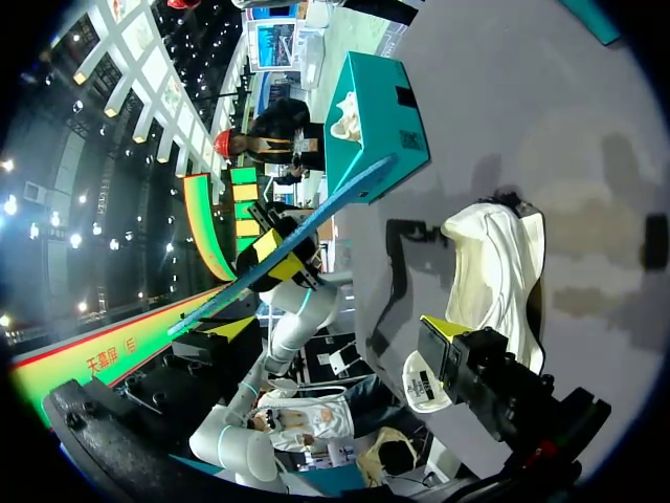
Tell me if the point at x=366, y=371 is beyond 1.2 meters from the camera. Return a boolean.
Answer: true
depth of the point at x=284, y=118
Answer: The depth is 1.34 meters.
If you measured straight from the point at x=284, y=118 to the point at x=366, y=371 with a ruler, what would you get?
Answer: 2.29 meters or so.
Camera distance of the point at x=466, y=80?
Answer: About 0.24 meters.
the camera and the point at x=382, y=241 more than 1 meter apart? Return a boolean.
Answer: false
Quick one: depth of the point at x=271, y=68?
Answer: Around 5.23 meters.
